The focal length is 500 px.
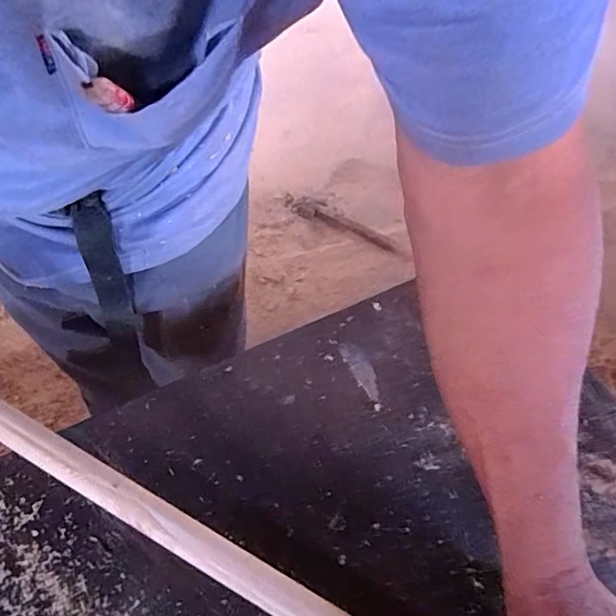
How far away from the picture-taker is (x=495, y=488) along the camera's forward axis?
30.6 centimetres

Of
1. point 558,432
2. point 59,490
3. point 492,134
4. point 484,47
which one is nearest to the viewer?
point 484,47

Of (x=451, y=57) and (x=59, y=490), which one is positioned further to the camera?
(x=59, y=490)

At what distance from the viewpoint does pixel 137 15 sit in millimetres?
205

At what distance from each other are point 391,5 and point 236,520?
12.21 inches

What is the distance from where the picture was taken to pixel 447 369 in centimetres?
31.2

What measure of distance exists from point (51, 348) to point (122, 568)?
541 mm

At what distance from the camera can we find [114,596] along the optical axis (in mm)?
306

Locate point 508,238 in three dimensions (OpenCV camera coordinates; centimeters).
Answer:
(9.7, -3.2, 27.1)

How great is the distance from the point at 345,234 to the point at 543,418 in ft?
4.47

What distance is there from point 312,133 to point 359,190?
0.889 feet

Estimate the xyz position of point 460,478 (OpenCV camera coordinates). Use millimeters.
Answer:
(116, 134, 394)

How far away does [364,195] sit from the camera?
1.75m

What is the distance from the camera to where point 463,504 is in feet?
1.26

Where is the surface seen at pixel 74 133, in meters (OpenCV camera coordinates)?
(-0.127, -0.093, 0.269)

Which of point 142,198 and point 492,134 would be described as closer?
point 492,134

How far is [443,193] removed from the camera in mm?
281

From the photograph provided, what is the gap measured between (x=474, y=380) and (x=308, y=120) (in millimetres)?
1687

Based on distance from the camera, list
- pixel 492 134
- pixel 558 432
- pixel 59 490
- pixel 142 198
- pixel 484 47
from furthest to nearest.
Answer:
pixel 142 198, pixel 59 490, pixel 558 432, pixel 492 134, pixel 484 47

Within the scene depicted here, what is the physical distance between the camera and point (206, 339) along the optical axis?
61.4cm

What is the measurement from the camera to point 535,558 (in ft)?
0.95

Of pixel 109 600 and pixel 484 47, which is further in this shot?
pixel 109 600

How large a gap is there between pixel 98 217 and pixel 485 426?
0.32 m
